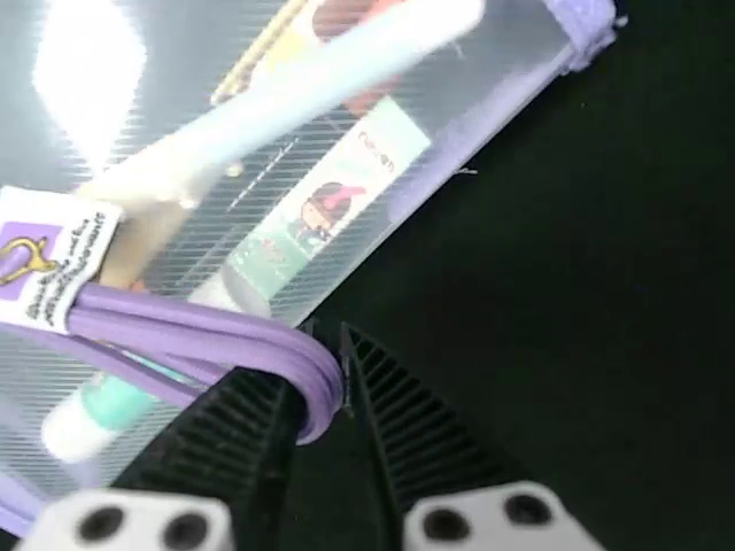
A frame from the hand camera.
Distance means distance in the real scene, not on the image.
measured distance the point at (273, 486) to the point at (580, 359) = 10.7 centimeters.
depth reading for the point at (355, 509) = 19.3 centimeters.
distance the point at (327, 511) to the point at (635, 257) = 13.8 centimeters.
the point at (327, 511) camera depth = 19.3 centimeters.
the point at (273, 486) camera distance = 9.7 centimeters.
